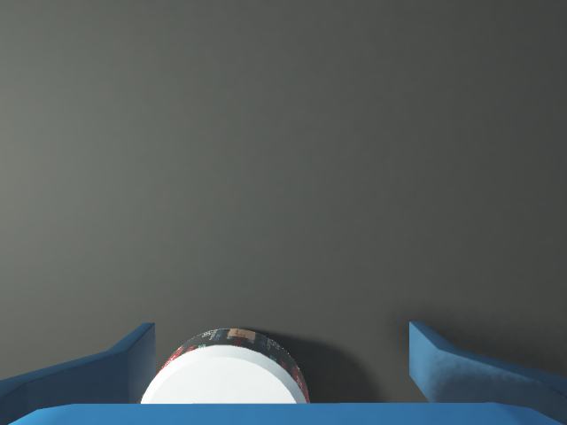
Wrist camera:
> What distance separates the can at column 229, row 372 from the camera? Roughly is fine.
7 inches.
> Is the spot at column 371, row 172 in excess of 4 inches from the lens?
Yes.
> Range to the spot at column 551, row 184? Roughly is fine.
9 inches.
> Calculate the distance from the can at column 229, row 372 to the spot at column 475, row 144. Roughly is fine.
7 inches.
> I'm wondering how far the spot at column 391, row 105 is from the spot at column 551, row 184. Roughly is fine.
4 inches.
